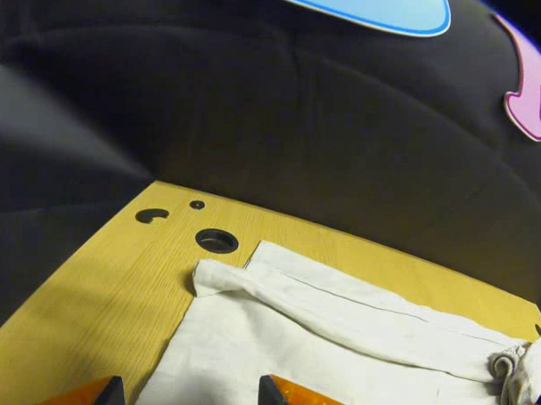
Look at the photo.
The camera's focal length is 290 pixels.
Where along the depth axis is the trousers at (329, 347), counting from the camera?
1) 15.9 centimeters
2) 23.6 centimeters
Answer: 2
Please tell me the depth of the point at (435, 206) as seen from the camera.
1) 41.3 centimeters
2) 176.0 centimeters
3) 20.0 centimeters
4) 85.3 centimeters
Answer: 1
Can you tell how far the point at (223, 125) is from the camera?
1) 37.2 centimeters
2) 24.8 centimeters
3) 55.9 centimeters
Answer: 1
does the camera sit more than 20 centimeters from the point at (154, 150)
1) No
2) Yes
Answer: 2
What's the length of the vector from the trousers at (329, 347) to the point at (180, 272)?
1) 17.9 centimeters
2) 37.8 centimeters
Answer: 1
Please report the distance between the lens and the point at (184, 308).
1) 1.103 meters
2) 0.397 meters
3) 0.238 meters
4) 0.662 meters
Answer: 3
